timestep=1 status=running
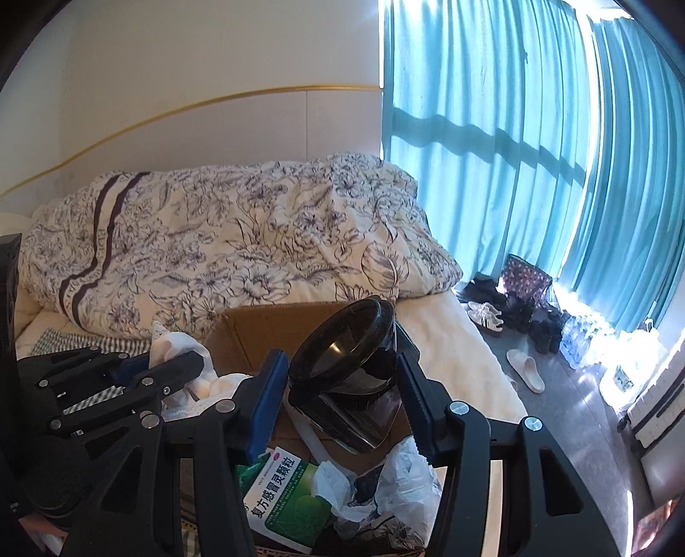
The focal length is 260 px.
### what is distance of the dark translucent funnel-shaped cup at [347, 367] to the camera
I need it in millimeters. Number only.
97

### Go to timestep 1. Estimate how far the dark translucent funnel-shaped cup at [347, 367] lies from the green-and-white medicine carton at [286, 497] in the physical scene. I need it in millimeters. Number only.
189

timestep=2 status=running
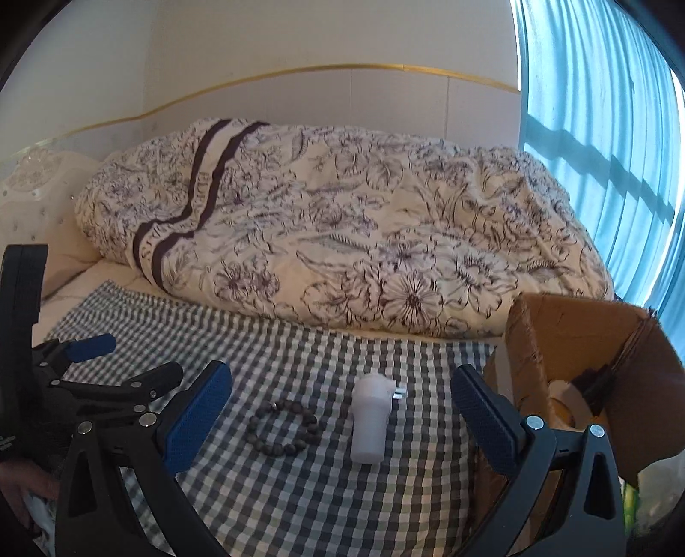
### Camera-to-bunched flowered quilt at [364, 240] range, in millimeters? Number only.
432

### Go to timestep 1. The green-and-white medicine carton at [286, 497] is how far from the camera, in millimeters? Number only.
181

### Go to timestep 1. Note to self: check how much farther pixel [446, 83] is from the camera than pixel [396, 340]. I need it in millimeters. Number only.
828

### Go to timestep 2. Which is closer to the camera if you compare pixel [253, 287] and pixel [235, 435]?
pixel [235, 435]

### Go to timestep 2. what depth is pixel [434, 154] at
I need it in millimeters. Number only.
547

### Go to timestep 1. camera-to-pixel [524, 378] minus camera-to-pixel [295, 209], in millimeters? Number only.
409

